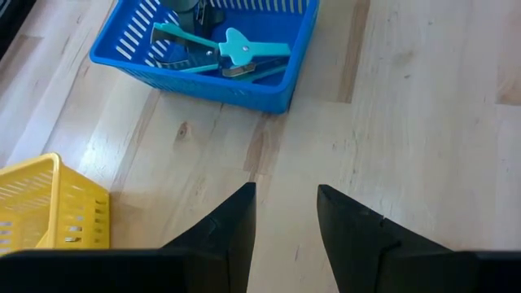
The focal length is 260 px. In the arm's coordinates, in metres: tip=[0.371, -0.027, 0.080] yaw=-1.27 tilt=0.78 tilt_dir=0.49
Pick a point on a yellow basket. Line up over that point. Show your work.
Yellow basket: pixel (53, 202)
Where the gripper would land: (300, 222)
Error right in the picture ~ -0.148 m
Error up in the picture ~ 0.009 m
Picture right, in the arm's axes = (cos(yaw), sin(yaw)) = (cos(-1.27), sin(-1.27)) = (0.296, -0.955)
Picture up, in the arm's axes = (-sin(yaw), cos(yaw)) = (0.955, 0.296)
Move = error right * picture right + error up * picture up = -0.148 * (0.296, -0.955) + 0.009 * (0.955, 0.296) = (-0.035, 0.144) m
Goal = tip + move = (0.371, -0.027) + (-0.035, 0.144) = (0.336, 0.117) m
Length of the move = sqrt((-0.035)**2 + 0.144**2) = 0.148 m
Lined up to begin with (within 0.02 m)? 0.148 >= 0.02, so no
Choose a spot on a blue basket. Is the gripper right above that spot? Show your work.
Blue basket: pixel (272, 20)
Where the gripper would land: (300, 222)
Error right in the picture ~ -0.012 m
Error up in the picture ~ 0.173 m
Picture right, in the arm's axes = (cos(yaw), sin(yaw)) = (cos(-1.27), sin(-1.27)) = (0.296, -0.955)
Picture up, in the arm's axes = (-sin(yaw), cos(yaw)) = (0.955, 0.296)
Move = error right * picture right + error up * picture up = -0.012 * (0.296, -0.955) + 0.173 * (0.955, 0.296) = (0.162, 0.063) m
Goal = tip + move = (0.371, -0.027) + (0.162, 0.063) = (0.533, 0.036) m
Length of the move = sqrt(0.162**2 + 0.063**2) = 0.174 m
Lined up (within 0.02 m)? 0.174 >= 0.02, so no
